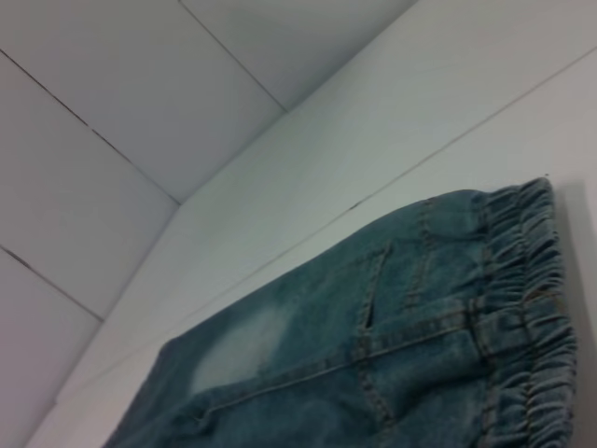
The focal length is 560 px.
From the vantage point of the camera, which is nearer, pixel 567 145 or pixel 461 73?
pixel 567 145

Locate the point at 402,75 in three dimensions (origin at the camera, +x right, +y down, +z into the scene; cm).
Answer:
(13.2, -20.2, 76.3)

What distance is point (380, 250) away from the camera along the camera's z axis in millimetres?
432

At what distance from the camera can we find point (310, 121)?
0.985 meters

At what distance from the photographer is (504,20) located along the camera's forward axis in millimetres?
617

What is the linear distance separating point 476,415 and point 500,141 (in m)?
0.253

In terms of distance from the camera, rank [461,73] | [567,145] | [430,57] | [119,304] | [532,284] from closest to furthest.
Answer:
[532,284]
[567,145]
[461,73]
[430,57]
[119,304]

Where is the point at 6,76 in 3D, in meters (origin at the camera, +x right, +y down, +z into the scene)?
(-0.615, -0.309, 1.180)

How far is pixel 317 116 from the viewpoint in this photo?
3.185 feet

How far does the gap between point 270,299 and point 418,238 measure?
0.200 metres

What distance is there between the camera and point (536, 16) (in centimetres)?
55.6

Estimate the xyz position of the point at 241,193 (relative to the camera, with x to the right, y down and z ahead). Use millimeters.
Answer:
(-112, -56, 1001)

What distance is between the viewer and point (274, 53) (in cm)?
110.0

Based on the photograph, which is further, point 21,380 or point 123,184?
point 123,184

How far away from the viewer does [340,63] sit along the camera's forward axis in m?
1.092

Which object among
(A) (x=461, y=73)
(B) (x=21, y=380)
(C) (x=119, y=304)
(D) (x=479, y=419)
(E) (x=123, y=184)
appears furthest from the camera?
(E) (x=123, y=184)

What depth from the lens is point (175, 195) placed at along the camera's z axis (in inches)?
53.63

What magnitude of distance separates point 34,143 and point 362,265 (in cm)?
95.8

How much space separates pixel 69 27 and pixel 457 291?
107.7 cm

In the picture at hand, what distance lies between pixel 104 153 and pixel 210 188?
0.826ft

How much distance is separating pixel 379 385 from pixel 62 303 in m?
0.920

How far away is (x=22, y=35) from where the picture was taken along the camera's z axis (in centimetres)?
116.2

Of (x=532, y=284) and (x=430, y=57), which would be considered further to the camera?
(x=430, y=57)
